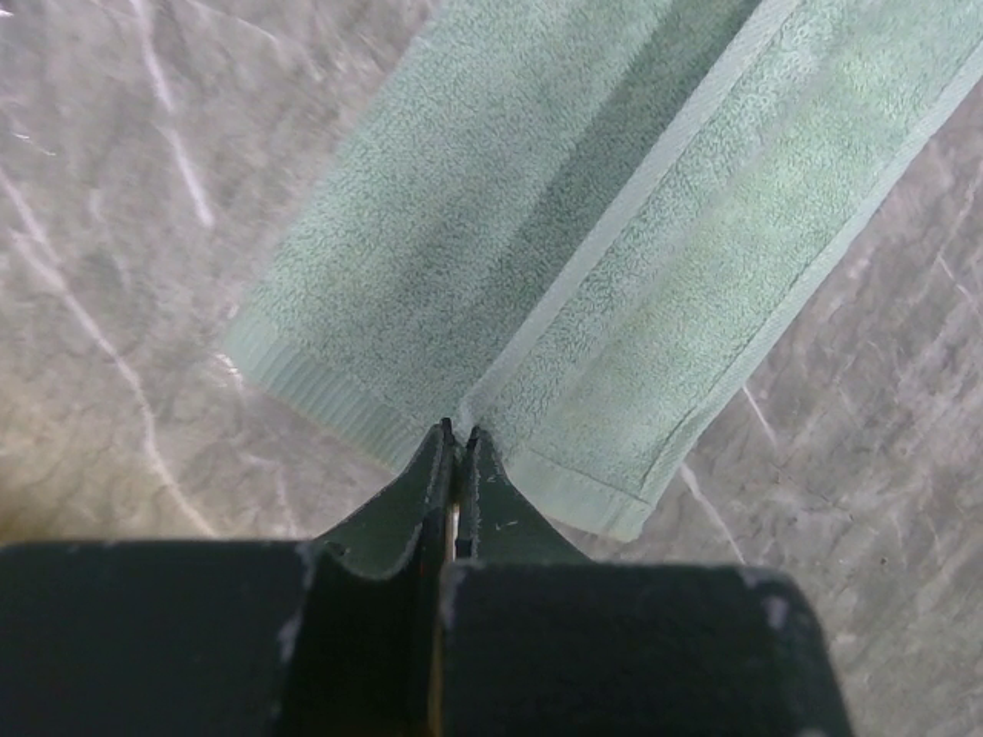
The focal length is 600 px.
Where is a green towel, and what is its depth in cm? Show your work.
Pixel: (589, 203)
Edges: (416, 40), (790, 320)
Size in the image = √((790 − 416)² + (320 − 40)²) = 467 px
Physical size ≈ 13.5 cm
Depth = focal length × physical size / size in the image = 600 × 13.5 / 467 = 17.3 cm
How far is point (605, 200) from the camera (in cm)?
16.6
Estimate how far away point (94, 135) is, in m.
0.153
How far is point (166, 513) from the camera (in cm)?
18.3
